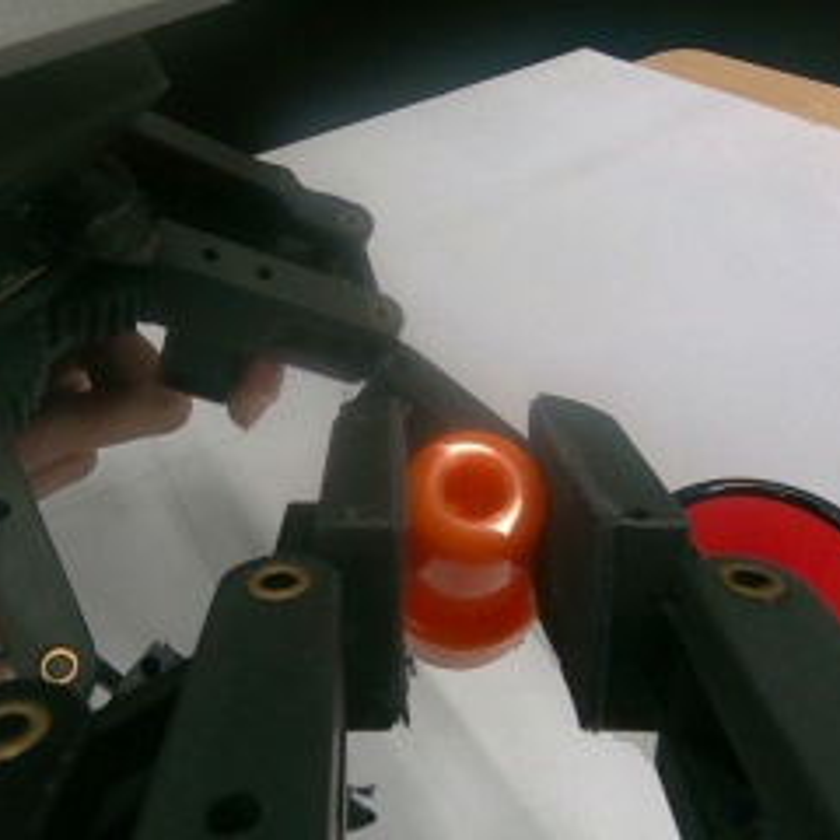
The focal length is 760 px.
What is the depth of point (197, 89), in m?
0.49
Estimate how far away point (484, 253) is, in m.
0.36
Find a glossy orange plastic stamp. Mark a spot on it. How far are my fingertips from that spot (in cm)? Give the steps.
Where the fingertips would meet: pixel (461, 463), depth ~ 11.2 cm
Glossy orange plastic stamp: pixel (470, 526), depth ~ 9.0 cm
Ahead = object depth - fingertip depth = 9.0 - 11.2 = -2.2 cm
Right of the fingertips ~ -0.1 cm
Down from the fingertips ~ 0.6 cm
Straight-line distance = sqrt(ahead**2 + right**2 + down**2) = sqrt((-2.2)**2 + (-0.1)**2 + 0.6**2) = 2.3 cm
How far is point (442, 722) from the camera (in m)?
0.19
